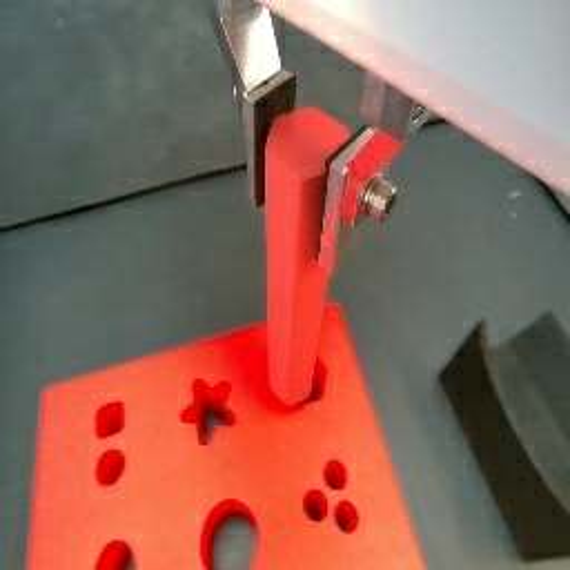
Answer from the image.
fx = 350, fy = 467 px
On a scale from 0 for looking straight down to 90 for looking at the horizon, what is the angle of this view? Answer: 35 deg
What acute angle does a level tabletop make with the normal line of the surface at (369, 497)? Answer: 89 deg
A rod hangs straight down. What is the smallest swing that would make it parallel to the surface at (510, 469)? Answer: 0 deg
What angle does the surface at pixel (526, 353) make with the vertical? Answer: 38 deg
